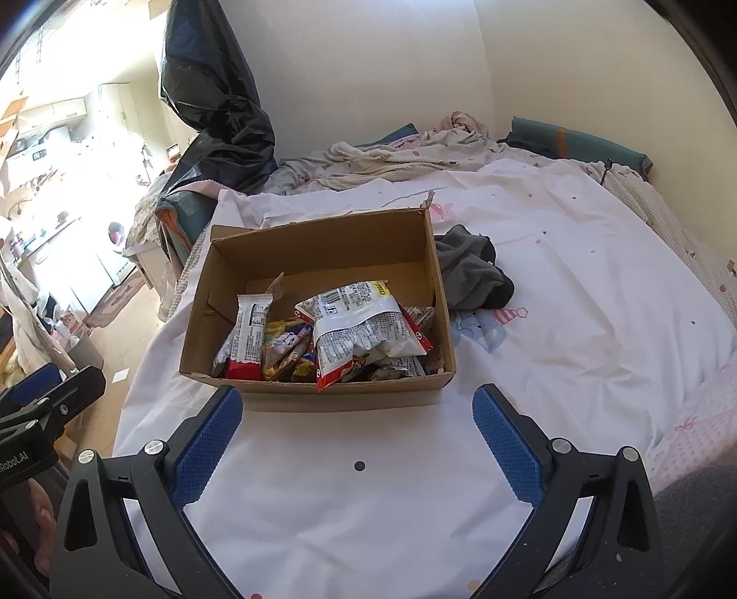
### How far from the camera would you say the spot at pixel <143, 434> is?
11.0 in.

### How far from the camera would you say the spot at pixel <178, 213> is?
21.1 in.

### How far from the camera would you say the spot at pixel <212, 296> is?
13.1 in.

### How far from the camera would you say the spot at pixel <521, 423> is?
3.0 in.

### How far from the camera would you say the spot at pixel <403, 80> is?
51.1 in.

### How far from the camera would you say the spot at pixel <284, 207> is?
29.0 in.

